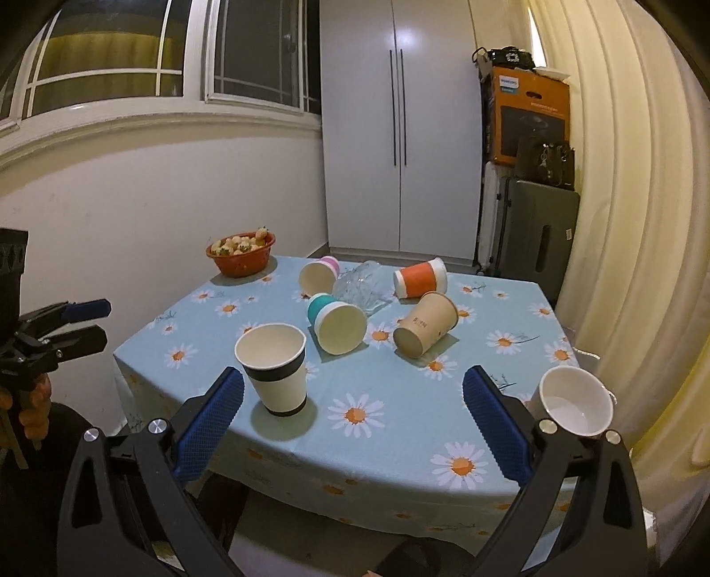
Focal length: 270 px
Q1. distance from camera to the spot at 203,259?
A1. 90.9cm

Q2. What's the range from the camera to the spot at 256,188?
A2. 113.6cm

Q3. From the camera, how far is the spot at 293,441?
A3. 25.9cm

